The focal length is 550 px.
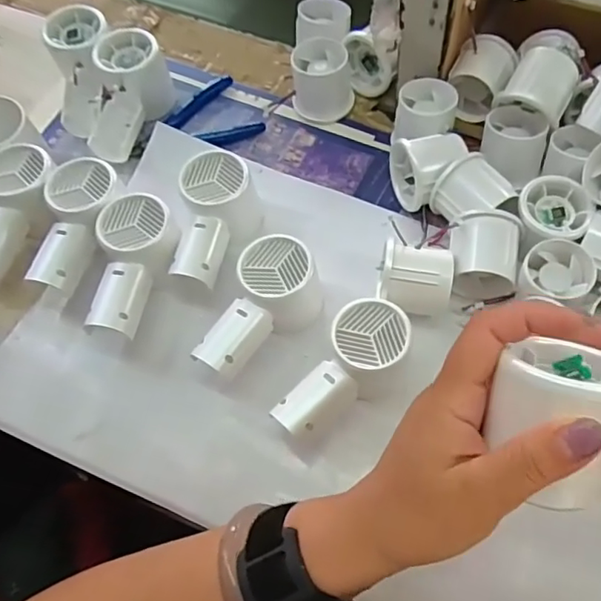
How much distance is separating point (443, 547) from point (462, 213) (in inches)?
10.56

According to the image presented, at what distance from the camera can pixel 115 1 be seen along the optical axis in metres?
0.658

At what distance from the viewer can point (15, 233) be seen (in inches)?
18.75

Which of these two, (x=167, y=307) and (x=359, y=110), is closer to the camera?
(x=167, y=307)

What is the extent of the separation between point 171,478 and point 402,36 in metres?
0.401

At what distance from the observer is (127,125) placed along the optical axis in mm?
530

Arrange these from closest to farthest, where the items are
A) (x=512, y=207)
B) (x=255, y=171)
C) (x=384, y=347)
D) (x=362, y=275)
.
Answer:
1. (x=384, y=347)
2. (x=512, y=207)
3. (x=362, y=275)
4. (x=255, y=171)

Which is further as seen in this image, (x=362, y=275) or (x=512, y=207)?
(x=362, y=275)

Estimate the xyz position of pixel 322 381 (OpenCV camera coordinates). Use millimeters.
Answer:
(16, 55, 370)

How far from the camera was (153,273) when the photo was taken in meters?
0.447

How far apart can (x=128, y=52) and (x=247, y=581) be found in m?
0.469

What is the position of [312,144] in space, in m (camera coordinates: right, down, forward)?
(0.013, -0.145, 0.531)

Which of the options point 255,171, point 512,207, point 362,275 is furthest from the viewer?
point 255,171

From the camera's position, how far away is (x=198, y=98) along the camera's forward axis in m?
0.559

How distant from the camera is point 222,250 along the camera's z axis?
1.484ft

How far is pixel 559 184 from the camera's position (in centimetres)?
42.4

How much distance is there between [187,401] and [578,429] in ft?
0.972

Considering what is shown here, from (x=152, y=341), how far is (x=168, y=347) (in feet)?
0.044

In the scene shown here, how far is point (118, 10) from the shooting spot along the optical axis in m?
0.653

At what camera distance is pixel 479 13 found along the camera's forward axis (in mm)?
593

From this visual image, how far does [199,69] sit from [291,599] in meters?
0.511

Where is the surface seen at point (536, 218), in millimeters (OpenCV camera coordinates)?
(183, -63, 415)

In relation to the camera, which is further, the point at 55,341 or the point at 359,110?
the point at 359,110
